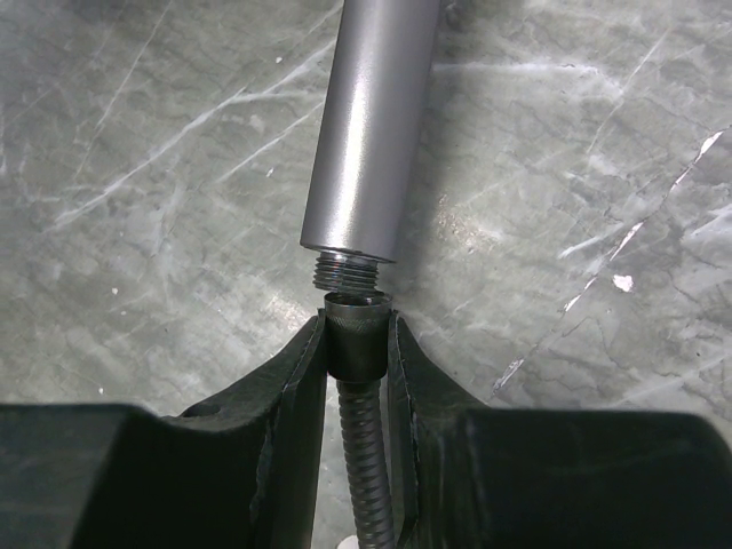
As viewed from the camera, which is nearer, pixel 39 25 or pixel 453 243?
pixel 453 243

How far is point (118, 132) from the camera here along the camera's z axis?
21.0cm

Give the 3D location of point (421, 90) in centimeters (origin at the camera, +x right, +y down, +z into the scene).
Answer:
(1.5, -5.6, 14.0)

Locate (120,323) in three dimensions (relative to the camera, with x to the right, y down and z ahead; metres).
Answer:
(-0.113, 0.023, 0.200)

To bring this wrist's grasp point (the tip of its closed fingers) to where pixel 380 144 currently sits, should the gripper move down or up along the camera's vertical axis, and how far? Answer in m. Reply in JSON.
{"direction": "up", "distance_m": 0.056}

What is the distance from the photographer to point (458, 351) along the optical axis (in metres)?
0.166

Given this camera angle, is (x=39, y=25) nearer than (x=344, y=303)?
No

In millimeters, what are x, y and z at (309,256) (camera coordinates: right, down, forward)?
(-26, -6, 183)

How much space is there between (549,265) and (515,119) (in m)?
0.057

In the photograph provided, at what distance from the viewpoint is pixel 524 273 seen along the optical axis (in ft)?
0.538

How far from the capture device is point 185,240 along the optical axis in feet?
0.644

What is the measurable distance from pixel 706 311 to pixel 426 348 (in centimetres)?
9.6

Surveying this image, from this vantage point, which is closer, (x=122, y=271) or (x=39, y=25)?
(x=122, y=271)

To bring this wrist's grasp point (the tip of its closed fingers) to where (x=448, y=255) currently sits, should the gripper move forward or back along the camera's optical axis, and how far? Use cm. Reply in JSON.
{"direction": "forward", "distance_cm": 2.1}

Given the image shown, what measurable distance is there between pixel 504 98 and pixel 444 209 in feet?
0.159

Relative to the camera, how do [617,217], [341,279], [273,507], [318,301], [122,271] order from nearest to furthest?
1. [273,507]
2. [341,279]
3. [617,217]
4. [318,301]
5. [122,271]

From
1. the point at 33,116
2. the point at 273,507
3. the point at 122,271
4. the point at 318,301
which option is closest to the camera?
the point at 273,507

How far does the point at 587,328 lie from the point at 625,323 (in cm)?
1.3

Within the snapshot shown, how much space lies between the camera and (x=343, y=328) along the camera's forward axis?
13.5cm

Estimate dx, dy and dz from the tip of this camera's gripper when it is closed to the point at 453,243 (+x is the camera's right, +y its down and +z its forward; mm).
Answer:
(35, -29, 21)

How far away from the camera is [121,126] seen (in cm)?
21.0

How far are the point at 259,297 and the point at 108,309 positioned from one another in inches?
2.94

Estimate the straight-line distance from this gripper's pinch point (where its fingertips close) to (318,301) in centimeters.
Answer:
3.6

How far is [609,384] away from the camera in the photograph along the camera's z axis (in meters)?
0.154

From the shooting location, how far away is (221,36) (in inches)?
7.97

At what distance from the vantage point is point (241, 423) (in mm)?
63

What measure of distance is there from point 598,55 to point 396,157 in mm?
94
